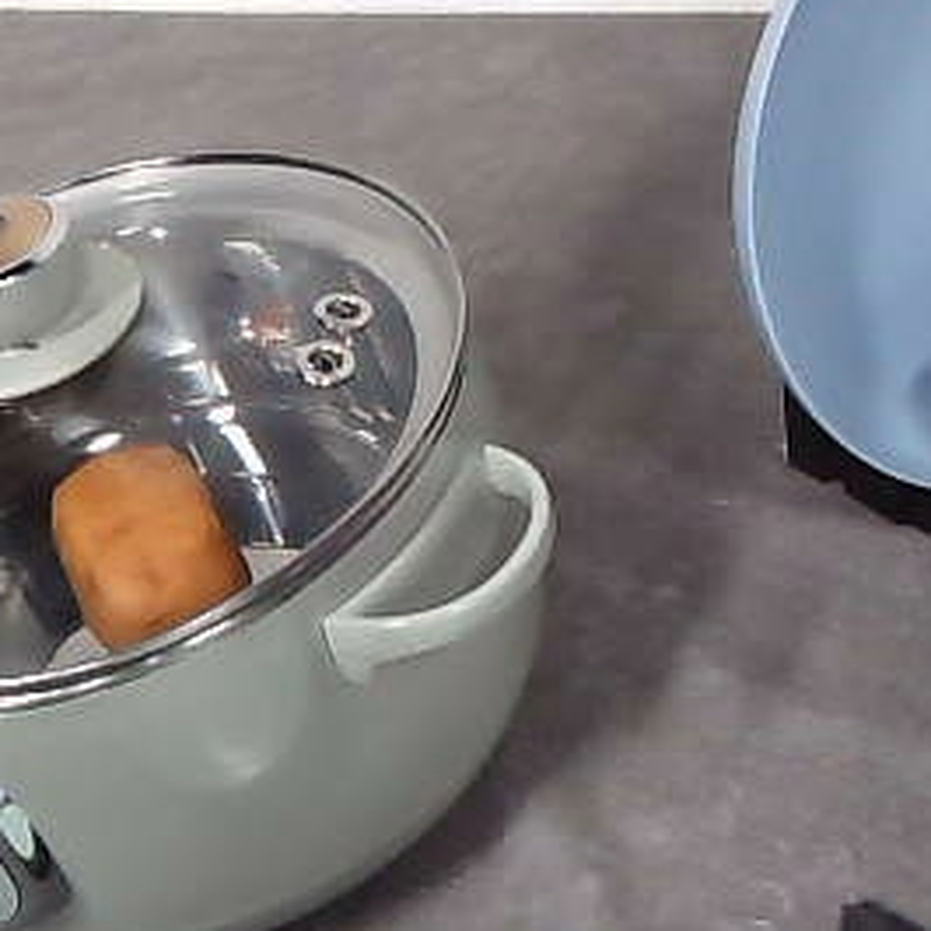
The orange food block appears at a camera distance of 47.2 centimetres.
